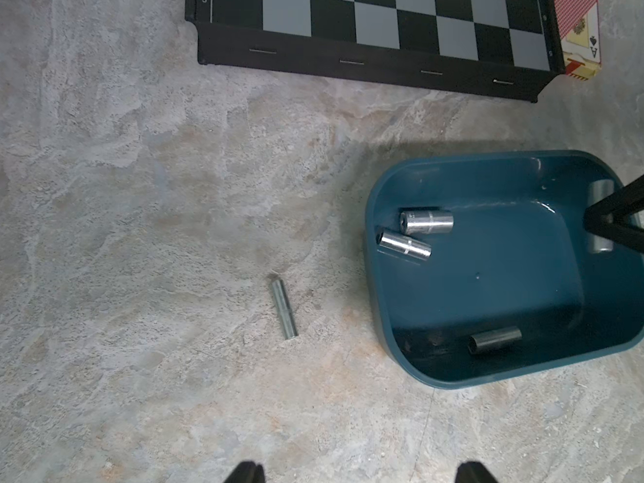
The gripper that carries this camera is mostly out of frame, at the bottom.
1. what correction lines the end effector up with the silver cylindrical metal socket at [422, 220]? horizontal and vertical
Right 5.6 cm, up 0.7 cm
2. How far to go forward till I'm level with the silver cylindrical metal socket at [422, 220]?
23.0 cm
